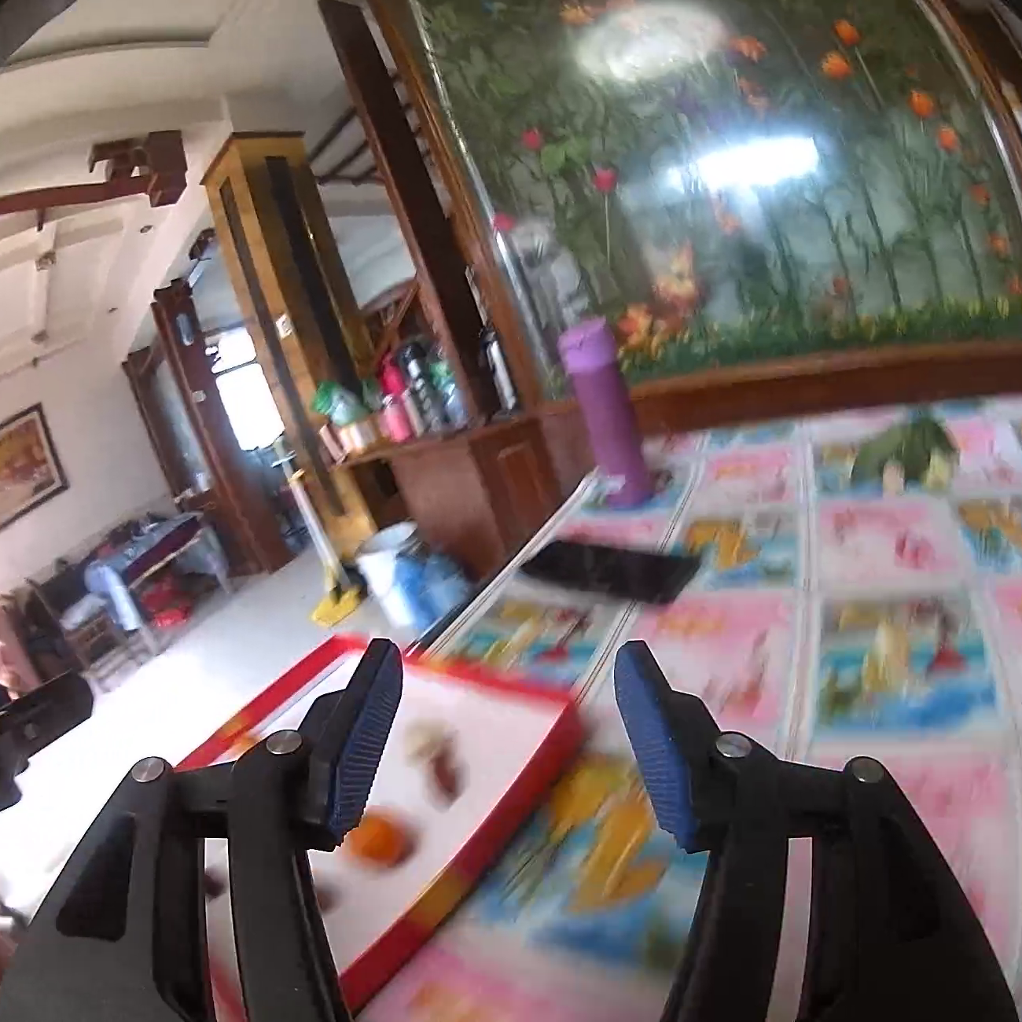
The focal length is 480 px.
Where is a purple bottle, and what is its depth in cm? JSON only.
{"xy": [586, 349], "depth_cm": 50.5}
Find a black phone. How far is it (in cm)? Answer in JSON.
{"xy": [643, 576], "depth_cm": 40.5}
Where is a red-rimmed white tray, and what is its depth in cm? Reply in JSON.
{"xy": [507, 736], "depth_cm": 28.0}
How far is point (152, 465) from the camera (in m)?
4.208
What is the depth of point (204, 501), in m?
3.711
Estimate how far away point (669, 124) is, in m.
0.955
